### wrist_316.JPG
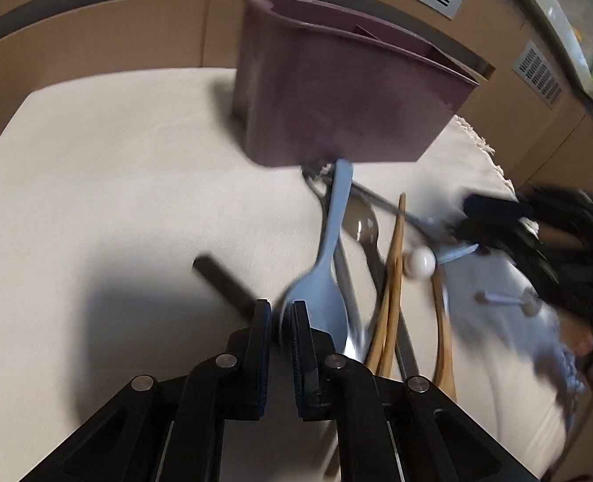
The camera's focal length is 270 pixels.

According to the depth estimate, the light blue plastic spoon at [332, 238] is 0.162 meters from the camera.
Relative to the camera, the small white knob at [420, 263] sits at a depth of 0.168 meters.
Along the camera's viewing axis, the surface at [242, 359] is 0.079 meters out.
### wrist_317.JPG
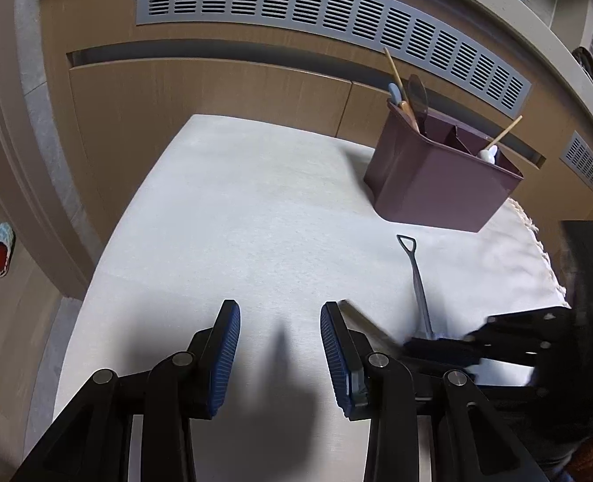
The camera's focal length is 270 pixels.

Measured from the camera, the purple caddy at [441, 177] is 0.237 meters away.
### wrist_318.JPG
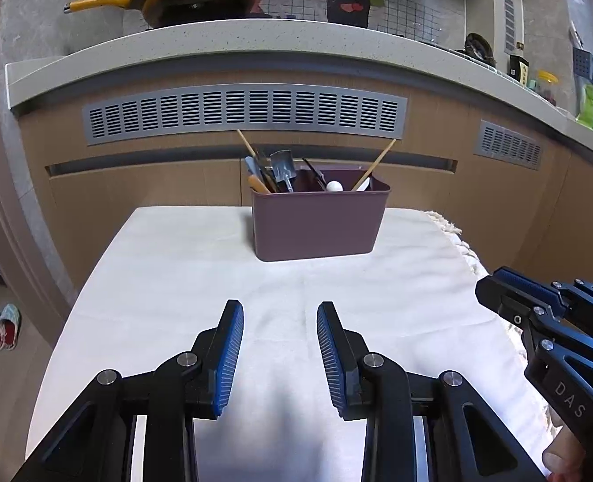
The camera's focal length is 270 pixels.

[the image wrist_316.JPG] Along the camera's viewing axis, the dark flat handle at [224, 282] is 0.137 meters out.
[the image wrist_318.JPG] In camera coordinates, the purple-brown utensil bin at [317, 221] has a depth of 0.353 meters.
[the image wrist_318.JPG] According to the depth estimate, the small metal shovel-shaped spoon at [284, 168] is 0.375 meters from the camera.
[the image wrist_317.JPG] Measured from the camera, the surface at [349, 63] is 0.297 meters away.
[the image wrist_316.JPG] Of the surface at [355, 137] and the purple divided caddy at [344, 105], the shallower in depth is the purple divided caddy at [344, 105].
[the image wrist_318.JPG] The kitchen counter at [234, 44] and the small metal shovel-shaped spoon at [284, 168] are 0.208 meters apart.
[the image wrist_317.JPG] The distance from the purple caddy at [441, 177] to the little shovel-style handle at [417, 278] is 0.103 meters.
